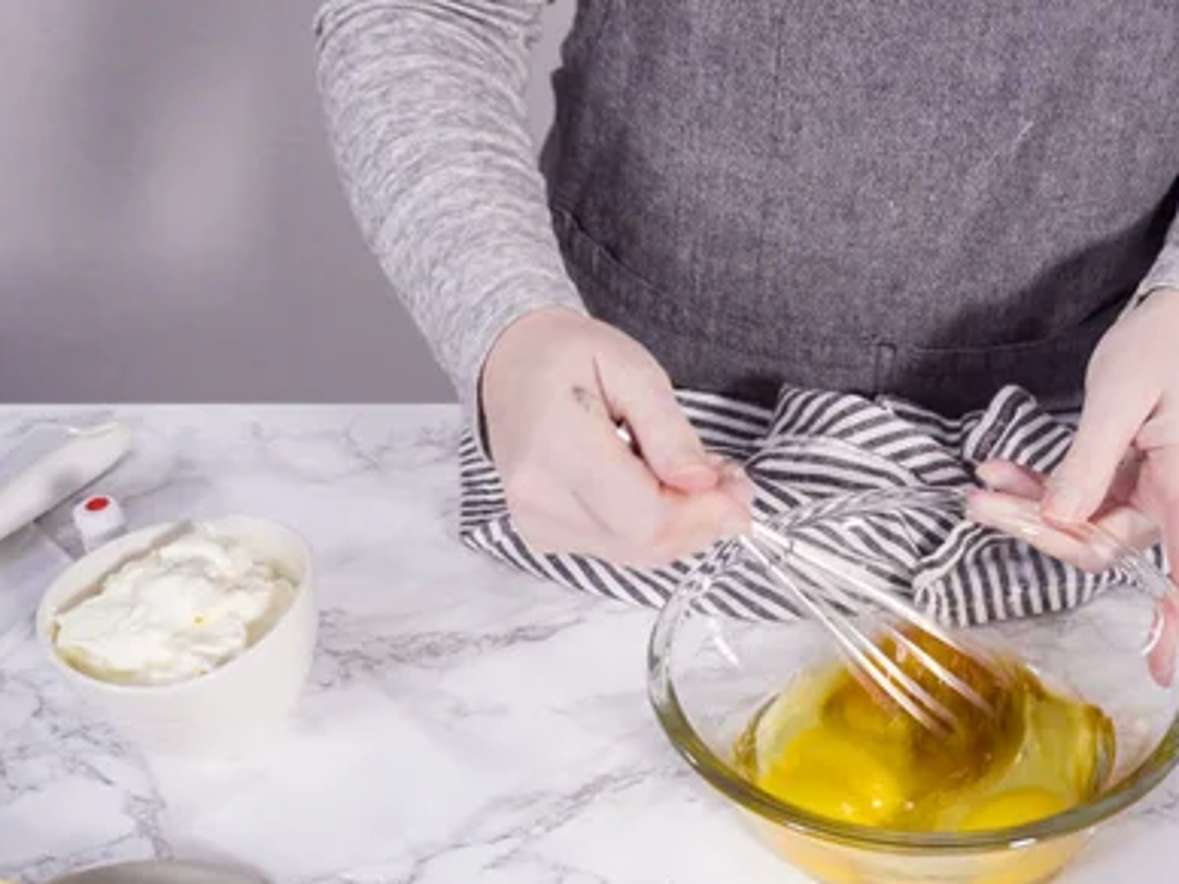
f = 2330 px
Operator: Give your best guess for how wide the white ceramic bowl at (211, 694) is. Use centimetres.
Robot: 9.9
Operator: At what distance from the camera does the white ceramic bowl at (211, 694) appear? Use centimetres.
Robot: 87.2
